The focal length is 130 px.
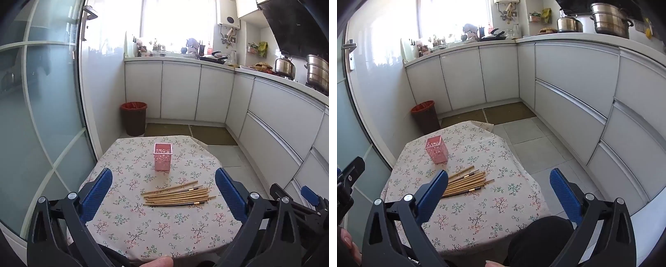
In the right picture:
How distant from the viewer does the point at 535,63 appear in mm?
885

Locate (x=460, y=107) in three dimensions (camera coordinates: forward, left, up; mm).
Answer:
(1371, 438, 318)

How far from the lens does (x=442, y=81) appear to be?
1.13m

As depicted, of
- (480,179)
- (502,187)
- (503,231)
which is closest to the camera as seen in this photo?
(503,231)

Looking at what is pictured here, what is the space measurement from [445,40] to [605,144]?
2046mm

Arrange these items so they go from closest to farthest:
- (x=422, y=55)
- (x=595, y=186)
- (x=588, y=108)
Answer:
(x=588, y=108) → (x=595, y=186) → (x=422, y=55)

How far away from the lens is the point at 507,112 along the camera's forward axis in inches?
53.26

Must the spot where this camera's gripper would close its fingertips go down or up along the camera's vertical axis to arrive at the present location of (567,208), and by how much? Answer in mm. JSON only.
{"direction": "down", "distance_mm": 17}

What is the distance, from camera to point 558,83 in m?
0.70

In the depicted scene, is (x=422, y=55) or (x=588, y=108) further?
(x=422, y=55)

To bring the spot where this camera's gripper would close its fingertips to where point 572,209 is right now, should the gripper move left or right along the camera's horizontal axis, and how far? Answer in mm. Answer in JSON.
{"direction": "right", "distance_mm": 49}

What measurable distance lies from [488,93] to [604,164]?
126.2 centimetres

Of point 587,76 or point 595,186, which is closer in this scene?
point 587,76

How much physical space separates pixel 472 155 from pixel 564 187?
490 millimetres

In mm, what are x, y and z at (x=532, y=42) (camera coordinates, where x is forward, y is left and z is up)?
(796, -268, 756)

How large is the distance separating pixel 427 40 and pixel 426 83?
81.8 centimetres

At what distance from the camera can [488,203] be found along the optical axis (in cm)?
36.5

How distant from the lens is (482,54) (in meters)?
1.07

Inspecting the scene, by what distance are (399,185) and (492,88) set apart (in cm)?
124.5

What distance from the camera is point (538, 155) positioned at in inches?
33.22

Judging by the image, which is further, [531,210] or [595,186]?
[595,186]

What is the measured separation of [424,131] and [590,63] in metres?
1.42

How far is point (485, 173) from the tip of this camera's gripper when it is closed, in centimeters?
35.2

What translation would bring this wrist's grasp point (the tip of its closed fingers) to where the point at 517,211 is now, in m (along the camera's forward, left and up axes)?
(0.202, -0.054, -0.193)

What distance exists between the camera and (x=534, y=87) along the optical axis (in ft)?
3.37

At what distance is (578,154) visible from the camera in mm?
672

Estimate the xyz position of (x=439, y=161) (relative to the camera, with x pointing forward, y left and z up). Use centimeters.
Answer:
(50.8, 26.2, -11.2)
